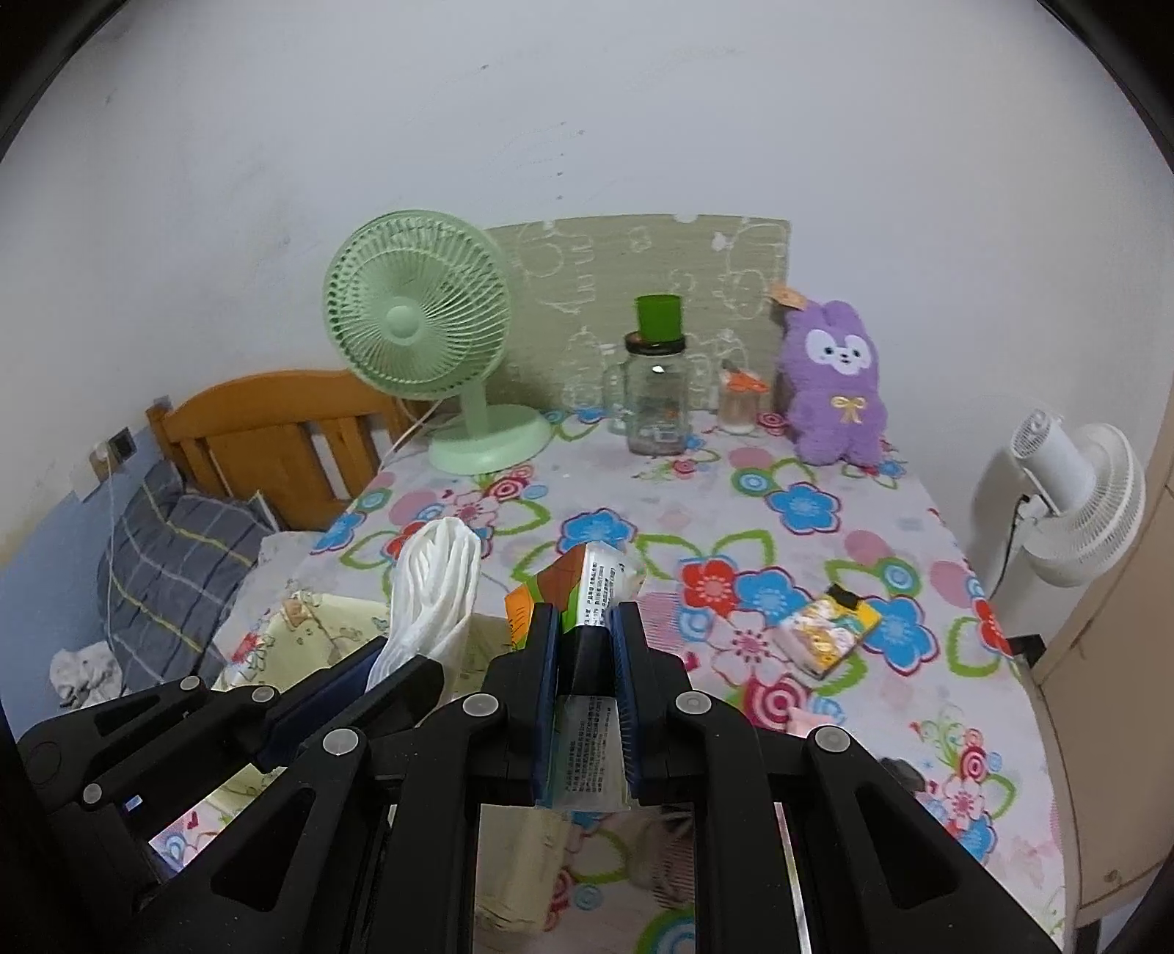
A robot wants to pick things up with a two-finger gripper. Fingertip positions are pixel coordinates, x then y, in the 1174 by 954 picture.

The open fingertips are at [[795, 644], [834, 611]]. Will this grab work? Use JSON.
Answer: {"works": false, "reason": "too_narrow"}

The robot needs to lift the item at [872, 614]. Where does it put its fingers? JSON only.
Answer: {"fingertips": [[799, 595], [879, 660]]}

